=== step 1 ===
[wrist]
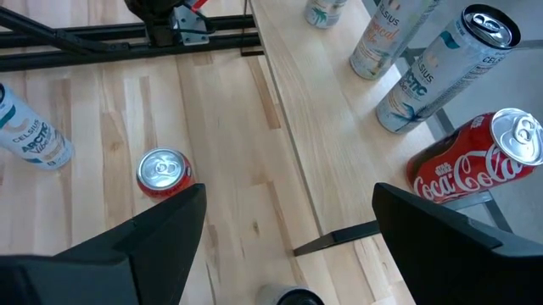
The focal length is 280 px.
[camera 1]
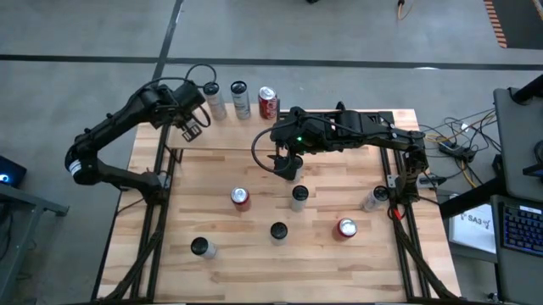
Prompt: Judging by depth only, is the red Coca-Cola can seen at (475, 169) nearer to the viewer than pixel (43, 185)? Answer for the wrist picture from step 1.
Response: Yes.

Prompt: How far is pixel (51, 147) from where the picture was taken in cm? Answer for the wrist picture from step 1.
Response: 38.4 cm.

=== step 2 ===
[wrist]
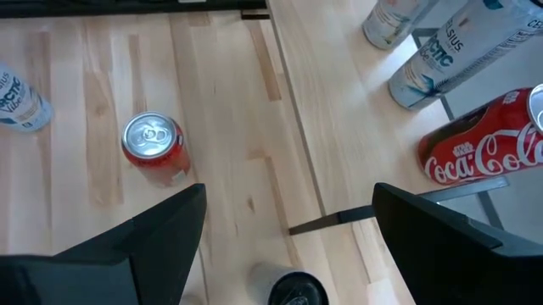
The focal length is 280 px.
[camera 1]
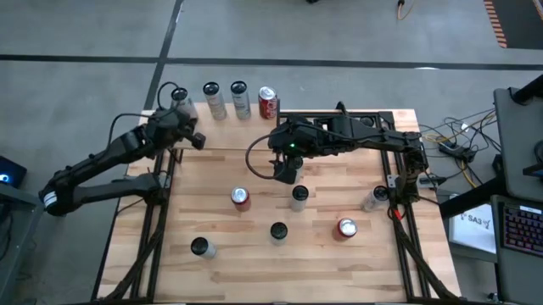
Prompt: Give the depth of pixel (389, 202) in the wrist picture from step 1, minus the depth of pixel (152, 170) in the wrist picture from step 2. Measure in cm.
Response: -20.9 cm.

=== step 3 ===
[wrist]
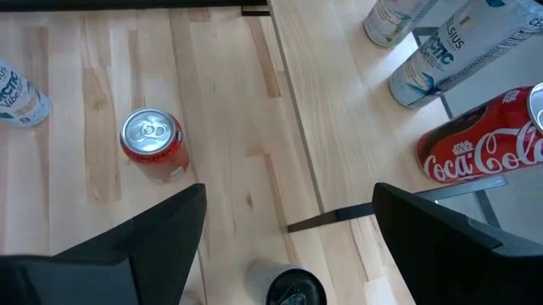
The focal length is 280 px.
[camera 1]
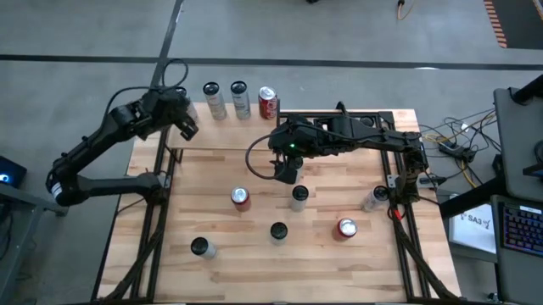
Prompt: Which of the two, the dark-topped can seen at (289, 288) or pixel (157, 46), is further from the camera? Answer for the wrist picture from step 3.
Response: Pixel (157, 46).

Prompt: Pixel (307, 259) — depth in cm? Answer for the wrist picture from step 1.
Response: 42.5 cm.

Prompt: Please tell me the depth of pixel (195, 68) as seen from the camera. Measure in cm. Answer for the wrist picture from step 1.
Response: 54.2 cm.

